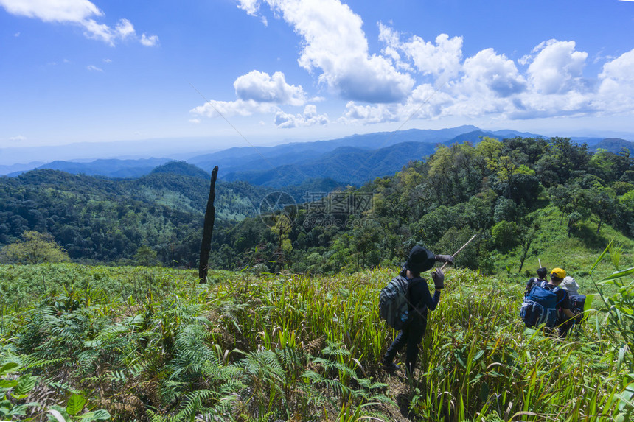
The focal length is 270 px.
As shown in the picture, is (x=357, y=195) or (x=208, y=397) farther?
(x=357, y=195)

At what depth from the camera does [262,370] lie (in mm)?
2348

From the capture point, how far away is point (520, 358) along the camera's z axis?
8.70 ft

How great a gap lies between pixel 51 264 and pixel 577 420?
71.0 ft

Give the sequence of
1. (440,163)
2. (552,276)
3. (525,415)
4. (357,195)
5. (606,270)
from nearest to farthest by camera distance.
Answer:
(525,415) → (552,276) → (606,270) → (440,163) → (357,195)

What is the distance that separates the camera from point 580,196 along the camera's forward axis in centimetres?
3953

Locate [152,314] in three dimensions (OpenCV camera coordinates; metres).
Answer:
(-1.98, 1.25, 3.21)

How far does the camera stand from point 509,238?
134ft

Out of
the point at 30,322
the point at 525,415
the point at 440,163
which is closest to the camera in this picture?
the point at 525,415

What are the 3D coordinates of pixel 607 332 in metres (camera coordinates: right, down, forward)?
(2.46, 1.03, 2.26)

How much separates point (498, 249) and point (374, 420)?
48.0 meters

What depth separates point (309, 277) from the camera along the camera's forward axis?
5434 mm

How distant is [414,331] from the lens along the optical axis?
11.0 feet

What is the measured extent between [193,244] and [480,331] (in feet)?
277

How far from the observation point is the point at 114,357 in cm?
253

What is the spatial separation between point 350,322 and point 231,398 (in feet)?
6.07

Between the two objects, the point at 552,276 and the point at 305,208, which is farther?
the point at 305,208

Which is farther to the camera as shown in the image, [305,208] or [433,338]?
[305,208]

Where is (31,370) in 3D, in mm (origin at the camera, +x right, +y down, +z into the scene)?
(-2578, 1437, 2408)

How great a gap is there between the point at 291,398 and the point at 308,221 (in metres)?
66.3

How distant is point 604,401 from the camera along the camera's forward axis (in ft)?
7.00

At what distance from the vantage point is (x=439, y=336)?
3441 mm

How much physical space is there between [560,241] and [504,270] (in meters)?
11.5
